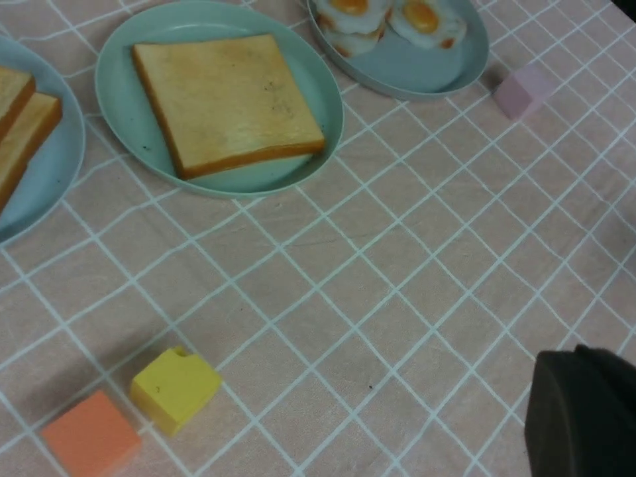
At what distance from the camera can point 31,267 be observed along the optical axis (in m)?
0.366

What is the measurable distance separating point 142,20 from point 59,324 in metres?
0.253

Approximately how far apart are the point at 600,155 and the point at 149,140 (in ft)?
1.431

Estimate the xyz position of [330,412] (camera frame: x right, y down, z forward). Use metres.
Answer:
(0.008, 0.110, 0.376)

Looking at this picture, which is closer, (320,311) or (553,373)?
(553,373)

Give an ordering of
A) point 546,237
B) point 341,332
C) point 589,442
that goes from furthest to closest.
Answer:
point 546,237, point 341,332, point 589,442

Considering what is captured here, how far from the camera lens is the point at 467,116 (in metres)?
0.562

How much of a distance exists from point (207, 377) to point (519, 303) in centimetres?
25.9

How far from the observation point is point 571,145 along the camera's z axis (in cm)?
58.9

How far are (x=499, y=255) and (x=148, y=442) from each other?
30.2 cm

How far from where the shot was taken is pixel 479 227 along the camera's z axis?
0.497m

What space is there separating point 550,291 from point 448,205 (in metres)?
0.109

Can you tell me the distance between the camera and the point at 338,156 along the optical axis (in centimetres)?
48.8

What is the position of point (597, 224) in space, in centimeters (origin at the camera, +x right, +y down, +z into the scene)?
(25.7, -1.3, 54.4)

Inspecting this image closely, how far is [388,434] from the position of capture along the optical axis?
380 millimetres

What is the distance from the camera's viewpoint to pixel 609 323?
48.7 centimetres

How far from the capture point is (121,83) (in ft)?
1.486

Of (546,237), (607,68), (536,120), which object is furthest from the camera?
(607,68)

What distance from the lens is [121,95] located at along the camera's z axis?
1.470 ft

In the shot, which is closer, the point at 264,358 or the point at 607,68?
the point at 264,358

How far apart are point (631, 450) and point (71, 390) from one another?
0.318 meters

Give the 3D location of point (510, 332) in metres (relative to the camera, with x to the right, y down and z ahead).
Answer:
(0.147, 0.072, 0.451)

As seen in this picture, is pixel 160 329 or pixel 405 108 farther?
pixel 405 108
